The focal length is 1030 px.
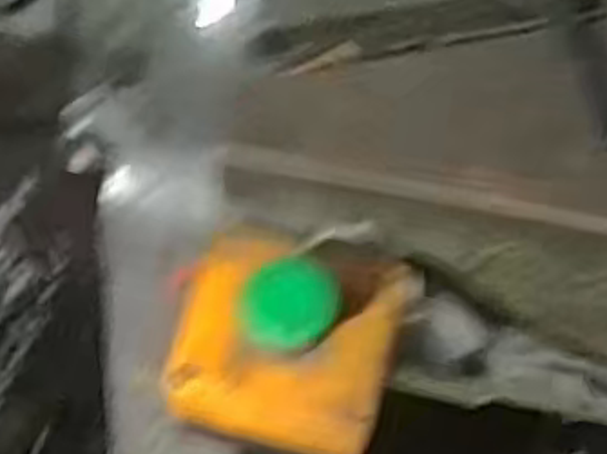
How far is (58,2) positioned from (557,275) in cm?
109.1

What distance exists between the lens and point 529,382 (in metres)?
0.504

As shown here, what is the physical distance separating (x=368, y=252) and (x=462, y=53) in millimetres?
89

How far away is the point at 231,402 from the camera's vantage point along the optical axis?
39.0 cm

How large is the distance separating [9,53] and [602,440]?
91.1cm

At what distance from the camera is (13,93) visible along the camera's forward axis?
143.3 cm

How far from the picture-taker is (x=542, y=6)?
1.358ft

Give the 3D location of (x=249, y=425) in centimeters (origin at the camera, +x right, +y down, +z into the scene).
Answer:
(-2.1, 7.6, 39.2)

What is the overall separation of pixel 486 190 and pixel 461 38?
0.197ft

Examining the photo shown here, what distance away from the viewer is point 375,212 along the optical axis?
415 mm

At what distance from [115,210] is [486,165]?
0.280 m

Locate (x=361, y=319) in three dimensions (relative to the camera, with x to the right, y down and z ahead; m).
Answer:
(0.022, 0.035, 0.399)

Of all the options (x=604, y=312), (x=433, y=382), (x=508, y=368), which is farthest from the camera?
(x=433, y=382)

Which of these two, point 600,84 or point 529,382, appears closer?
point 600,84

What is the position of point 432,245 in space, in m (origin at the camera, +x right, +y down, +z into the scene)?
(0.052, 0.007, 0.420)

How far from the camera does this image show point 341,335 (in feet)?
1.302

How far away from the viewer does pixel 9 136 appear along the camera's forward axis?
1450 mm

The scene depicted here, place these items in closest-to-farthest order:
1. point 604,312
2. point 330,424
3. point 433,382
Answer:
point 330,424 → point 604,312 → point 433,382

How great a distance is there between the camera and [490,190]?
40.2 cm

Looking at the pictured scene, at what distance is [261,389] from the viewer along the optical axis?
389mm

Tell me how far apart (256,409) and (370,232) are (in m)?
0.086

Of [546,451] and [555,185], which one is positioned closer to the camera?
[555,185]
